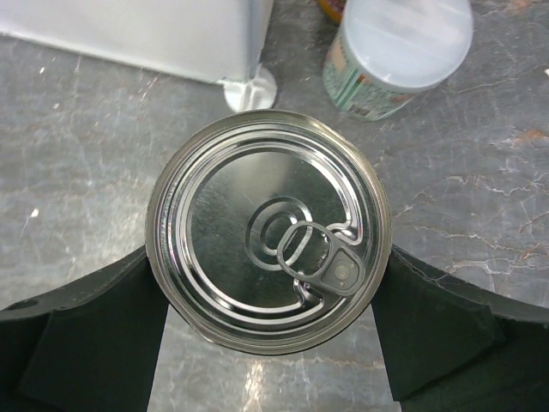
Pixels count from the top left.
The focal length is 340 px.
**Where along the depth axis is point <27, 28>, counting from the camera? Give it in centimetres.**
20.7 centimetres, roughly.

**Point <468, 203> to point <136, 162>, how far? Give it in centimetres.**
Looks like 23.7 centimetres.

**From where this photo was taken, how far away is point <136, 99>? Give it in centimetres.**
Its depth is about 22.8 centimetres.

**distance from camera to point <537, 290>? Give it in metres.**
It's roughly 0.243 metres from the lens.

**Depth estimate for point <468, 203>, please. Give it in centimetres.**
That's 24.1 centimetres.

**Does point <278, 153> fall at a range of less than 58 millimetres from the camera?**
no

